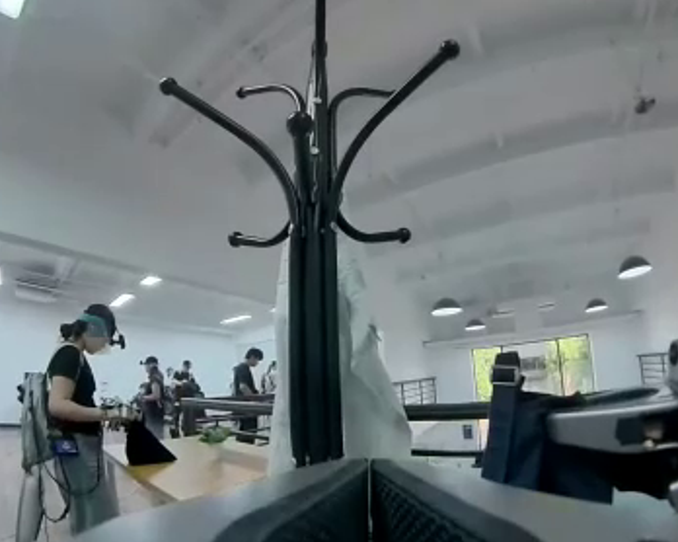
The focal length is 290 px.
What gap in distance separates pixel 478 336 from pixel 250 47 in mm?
5758

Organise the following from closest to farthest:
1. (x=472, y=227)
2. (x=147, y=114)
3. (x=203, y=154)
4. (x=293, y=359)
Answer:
(x=293, y=359), (x=147, y=114), (x=203, y=154), (x=472, y=227)

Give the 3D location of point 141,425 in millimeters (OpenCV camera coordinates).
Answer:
(-1042, 767, 1246)

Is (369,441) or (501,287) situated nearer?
(369,441)

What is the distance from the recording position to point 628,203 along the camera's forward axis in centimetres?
319.0

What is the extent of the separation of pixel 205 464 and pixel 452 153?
3614 millimetres

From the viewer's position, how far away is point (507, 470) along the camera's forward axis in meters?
0.169

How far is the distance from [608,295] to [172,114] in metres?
7.835

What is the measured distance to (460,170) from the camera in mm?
3389

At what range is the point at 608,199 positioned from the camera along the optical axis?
10.681 ft

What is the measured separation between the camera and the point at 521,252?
15.595 feet

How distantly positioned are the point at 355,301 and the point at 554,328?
6.507 m

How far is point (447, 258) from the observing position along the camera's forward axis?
5208 millimetres

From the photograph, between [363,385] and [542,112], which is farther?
[542,112]

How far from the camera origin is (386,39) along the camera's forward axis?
6.463ft

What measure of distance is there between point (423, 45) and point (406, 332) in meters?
4.779

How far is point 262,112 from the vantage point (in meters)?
2.551

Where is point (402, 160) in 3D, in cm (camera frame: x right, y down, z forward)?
(71.9, -129.7, 331.9)

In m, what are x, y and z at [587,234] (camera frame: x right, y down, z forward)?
(4.188, -0.737, 4.058)

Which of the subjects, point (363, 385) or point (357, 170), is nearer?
point (363, 385)

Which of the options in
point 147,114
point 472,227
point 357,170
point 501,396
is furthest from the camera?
point 472,227

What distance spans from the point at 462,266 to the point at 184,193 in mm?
4705

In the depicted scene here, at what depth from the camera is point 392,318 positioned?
5699mm
